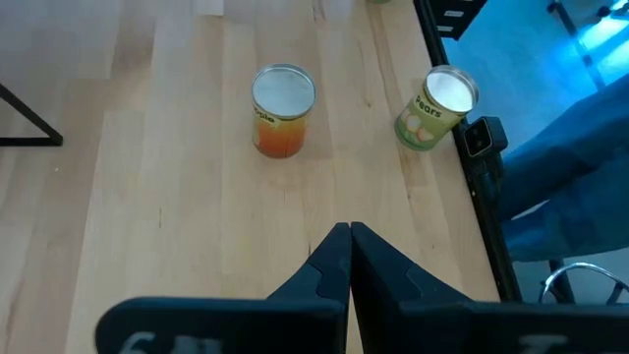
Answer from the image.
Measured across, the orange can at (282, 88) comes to 5.8 cm.
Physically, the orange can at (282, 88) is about 10.9 cm in length.
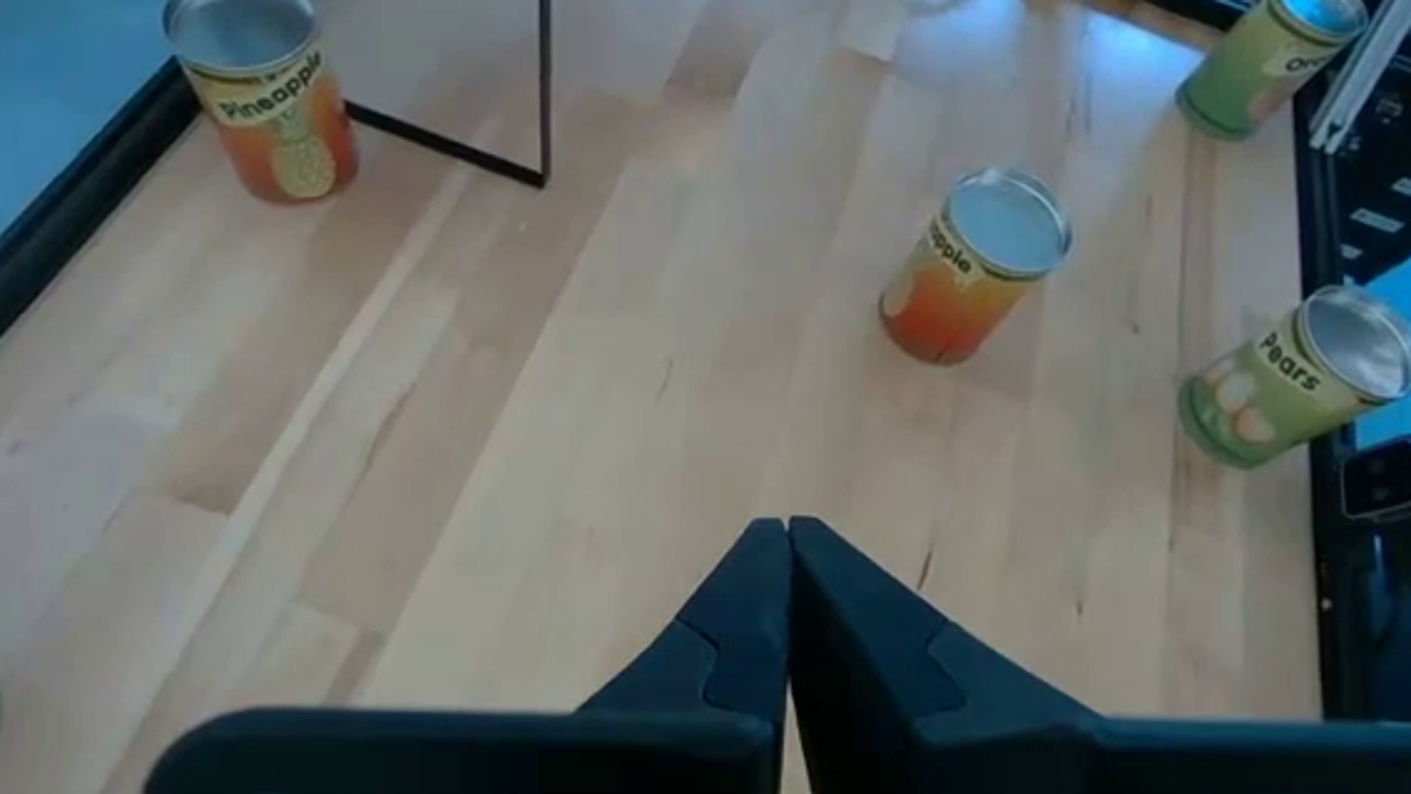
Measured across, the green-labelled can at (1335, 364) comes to 6.2 cm.
